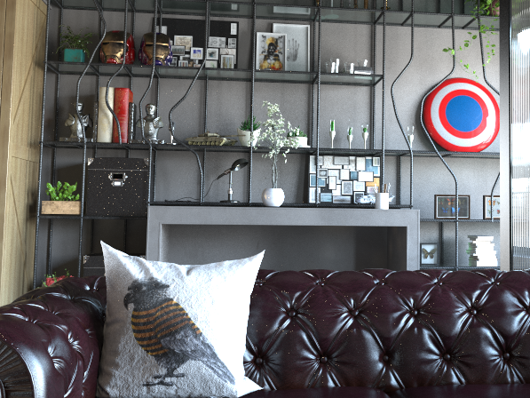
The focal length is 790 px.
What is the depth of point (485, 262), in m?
6.929
